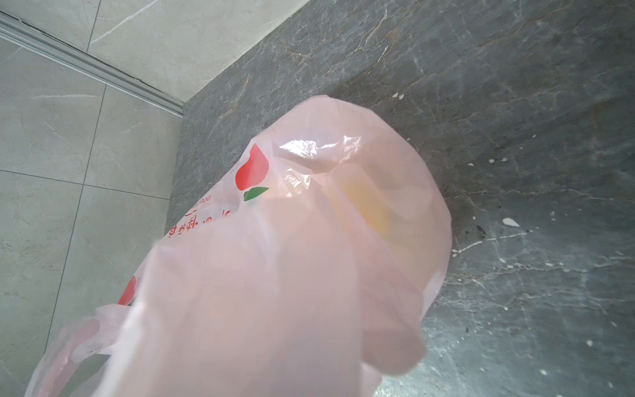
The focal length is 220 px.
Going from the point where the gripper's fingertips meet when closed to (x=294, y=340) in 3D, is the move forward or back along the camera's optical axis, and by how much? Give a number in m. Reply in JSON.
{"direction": "back", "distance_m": 0.018}

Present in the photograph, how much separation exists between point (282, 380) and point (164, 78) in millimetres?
774

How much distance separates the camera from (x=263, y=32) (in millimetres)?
445

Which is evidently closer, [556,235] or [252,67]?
[556,235]

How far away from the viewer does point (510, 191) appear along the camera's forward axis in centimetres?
17.0

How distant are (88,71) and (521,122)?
0.872 meters

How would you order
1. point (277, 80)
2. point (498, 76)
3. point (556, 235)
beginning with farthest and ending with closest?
point (277, 80) → point (498, 76) → point (556, 235)

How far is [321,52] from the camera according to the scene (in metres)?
0.328

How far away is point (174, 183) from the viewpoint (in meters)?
0.630

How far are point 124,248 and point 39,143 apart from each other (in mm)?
294

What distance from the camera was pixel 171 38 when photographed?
494 millimetres

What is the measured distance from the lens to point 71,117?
55.7 centimetres

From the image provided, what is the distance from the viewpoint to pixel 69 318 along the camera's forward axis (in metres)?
0.535

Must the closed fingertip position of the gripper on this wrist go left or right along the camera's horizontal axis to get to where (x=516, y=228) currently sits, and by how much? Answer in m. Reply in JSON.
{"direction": "right", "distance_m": 0.158}

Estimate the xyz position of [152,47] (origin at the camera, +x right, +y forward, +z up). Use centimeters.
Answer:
(-35.7, 52.4, 33.5)

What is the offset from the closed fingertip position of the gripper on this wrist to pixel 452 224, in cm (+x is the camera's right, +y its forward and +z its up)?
(12.8, 9.5, 3.0)

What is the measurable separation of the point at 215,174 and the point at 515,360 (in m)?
0.495

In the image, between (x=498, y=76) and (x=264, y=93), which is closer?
(x=498, y=76)

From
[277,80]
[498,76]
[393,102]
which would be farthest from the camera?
[277,80]

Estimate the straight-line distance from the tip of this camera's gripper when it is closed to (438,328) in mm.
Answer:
153

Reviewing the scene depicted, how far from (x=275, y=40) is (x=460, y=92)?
1.127ft

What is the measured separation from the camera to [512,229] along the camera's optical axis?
0.165 metres

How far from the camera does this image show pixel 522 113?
0.565 ft

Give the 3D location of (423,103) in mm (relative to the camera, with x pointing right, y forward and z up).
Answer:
(120, 221, 90)

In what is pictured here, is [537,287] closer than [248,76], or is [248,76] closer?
[537,287]

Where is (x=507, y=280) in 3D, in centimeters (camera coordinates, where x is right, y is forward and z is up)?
(15.0, 16.3, -5.6)

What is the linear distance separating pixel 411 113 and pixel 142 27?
0.580m
